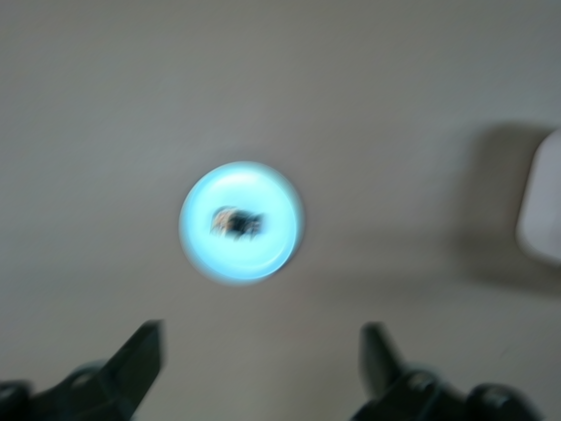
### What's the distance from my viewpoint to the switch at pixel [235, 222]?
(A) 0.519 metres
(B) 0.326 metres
A

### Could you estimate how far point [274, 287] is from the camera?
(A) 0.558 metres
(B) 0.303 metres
A

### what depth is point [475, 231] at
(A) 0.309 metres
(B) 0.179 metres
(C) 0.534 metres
C

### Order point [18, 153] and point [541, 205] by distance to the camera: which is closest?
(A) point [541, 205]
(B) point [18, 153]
A

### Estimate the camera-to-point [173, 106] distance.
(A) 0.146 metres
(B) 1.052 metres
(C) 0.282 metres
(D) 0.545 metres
D

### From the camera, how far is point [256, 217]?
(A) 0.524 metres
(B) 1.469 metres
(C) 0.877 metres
A

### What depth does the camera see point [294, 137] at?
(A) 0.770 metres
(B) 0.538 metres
B

